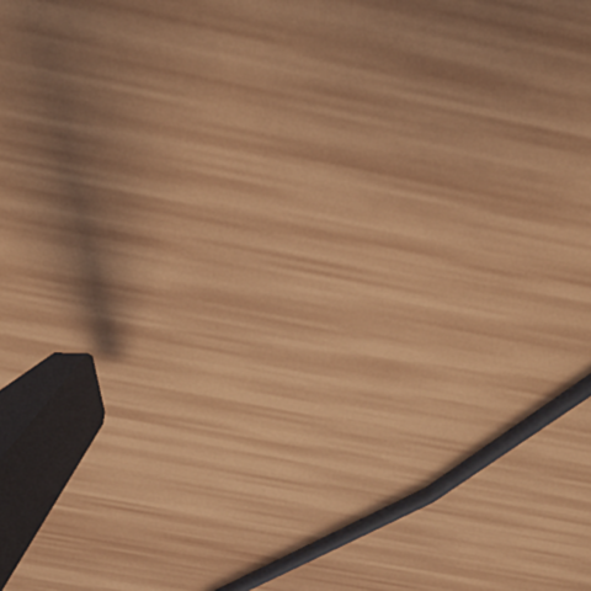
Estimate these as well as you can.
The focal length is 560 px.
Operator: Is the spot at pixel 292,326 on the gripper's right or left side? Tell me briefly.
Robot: Relative to my fingers, the spot at pixel 292,326 is on my left.
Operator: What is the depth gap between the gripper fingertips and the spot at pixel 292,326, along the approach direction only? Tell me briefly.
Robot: The gripper's remaining advance to be level with the spot at pixel 292,326 is 0.009 meters.
